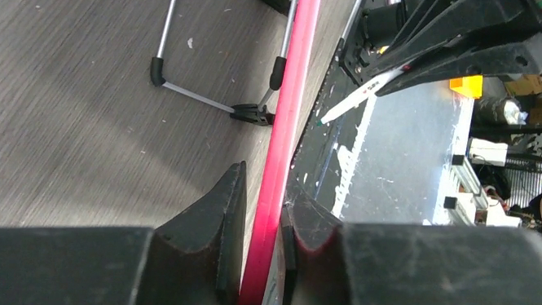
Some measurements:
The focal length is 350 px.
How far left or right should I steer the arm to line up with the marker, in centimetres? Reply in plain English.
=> Seen from the wrist camera, the marker is offset from the fingertips by 9.4 centimetres right.
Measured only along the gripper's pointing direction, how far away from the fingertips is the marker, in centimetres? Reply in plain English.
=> For the fingertips to be even with the marker, the arm must advance 12.3 centimetres.
